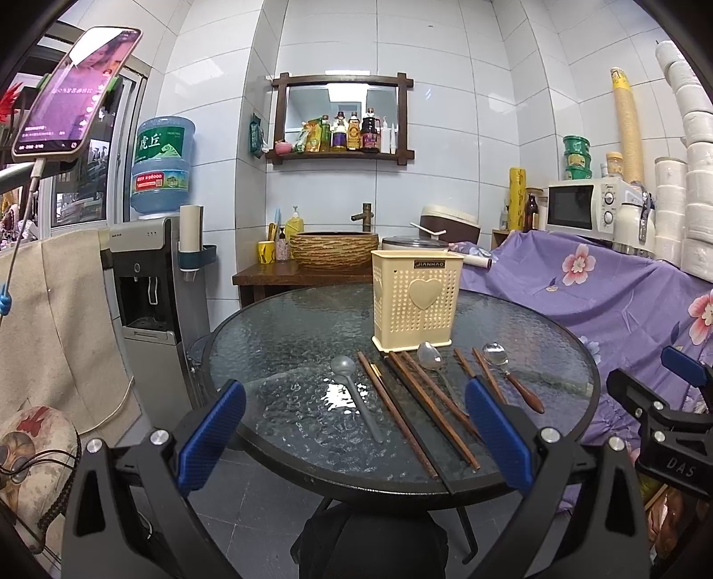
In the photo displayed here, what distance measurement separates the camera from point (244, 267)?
1.15 metres

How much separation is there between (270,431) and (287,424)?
0.070 ft

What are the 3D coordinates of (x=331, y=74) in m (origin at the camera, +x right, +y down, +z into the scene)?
(-0.141, -1.300, 1.160)

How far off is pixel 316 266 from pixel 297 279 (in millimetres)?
99

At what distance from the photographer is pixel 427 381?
345 millimetres

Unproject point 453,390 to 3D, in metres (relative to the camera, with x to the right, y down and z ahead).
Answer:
(0.129, 0.117, 0.329)

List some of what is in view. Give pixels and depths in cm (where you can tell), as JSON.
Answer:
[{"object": "phone", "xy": [76, 94]}, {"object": "metal spoon", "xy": [430, 356], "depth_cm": 38.7}, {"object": "woven basin", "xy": [332, 250], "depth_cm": 103.0}, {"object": "wooden-handled spoon", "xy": [513, 379], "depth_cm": 32.9}, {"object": "water dispenser", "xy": [147, 276]}, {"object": "grey plastic spoon", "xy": [354, 392], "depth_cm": 33.3}]

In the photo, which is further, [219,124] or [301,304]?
[219,124]

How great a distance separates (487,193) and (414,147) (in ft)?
1.65

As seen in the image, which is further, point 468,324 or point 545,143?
point 545,143

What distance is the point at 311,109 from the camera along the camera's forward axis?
123.4 cm

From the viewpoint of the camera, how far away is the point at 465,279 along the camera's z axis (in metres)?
1.00

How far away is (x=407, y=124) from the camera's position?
126.6 centimetres

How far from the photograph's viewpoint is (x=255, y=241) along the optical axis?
4.150 ft

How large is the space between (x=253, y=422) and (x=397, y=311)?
265mm

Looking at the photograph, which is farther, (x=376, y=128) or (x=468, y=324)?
(x=376, y=128)

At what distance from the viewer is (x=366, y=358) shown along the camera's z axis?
1.370 feet

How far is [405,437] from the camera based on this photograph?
0.25 meters
